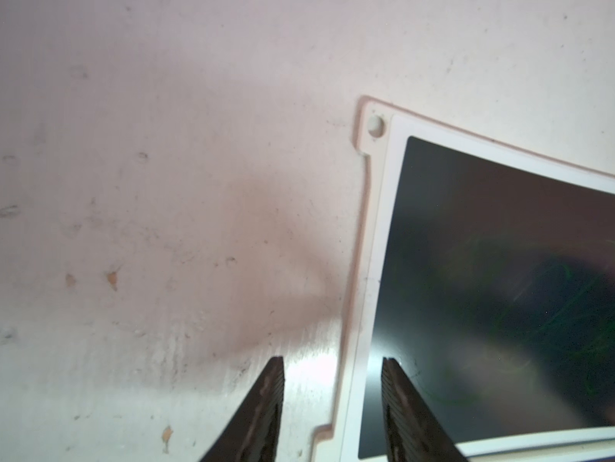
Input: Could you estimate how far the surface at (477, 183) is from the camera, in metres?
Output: About 0.118 m
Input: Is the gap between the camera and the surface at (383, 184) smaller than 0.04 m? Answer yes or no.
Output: No
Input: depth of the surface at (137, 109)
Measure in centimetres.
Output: About 9.2 cm
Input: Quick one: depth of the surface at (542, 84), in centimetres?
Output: About 11.8 cm
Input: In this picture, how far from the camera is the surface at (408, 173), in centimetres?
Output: About 11.1 cm
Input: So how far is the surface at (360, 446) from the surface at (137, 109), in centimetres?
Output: About 16.2 cm
